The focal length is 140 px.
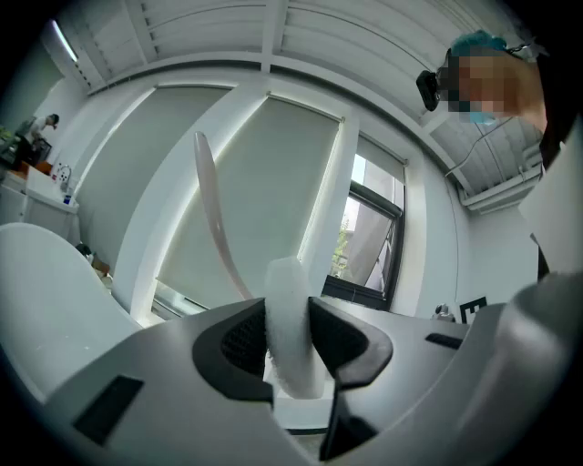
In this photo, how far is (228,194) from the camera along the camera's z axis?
834 millimetres

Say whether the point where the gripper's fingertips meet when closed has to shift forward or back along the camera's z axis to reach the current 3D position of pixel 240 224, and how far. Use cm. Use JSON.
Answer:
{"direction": "forward", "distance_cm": 70.7}

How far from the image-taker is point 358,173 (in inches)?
50.70

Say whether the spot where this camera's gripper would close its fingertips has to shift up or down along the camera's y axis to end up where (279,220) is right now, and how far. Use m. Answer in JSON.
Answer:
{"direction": "up", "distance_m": 0.126}

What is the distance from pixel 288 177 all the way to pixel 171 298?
1.370 m

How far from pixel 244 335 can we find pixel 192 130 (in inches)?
46.50

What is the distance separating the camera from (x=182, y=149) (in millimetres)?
667

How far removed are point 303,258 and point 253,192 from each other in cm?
52.5

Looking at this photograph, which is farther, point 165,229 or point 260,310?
point 165,229

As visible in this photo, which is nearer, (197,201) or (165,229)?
(165,229)

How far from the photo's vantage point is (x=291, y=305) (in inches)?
3.73

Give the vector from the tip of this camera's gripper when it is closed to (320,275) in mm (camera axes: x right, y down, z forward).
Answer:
(130, 155, 529)

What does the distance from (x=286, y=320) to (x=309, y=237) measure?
0.750 meters

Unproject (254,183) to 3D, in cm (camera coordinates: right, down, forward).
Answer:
(-24.6, -32.7, 87.6)

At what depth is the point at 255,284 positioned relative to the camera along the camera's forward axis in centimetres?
77.4

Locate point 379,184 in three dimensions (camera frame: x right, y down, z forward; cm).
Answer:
(100.6, -55.0, 137.4)

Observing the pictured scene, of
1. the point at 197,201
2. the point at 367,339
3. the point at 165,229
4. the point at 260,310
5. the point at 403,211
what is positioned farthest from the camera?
the point at 403,211

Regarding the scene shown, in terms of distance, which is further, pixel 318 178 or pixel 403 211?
pixel 403 211

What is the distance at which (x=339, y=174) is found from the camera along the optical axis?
76.9cm

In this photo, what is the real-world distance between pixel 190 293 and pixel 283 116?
5.160ft

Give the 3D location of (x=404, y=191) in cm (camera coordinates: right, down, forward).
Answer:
(120.0, -43.1, 118.6)

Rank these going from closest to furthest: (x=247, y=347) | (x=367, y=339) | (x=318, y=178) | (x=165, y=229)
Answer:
(x=367, y=339)
(x=247, y=347)
(x=165, y=229)
(x=318, y=178)

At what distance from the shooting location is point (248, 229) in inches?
32.27

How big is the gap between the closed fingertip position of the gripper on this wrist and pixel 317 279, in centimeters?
56.5

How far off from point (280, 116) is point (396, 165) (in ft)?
4.300

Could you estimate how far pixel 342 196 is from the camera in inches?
29.20

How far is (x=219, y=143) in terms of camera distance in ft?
2.740
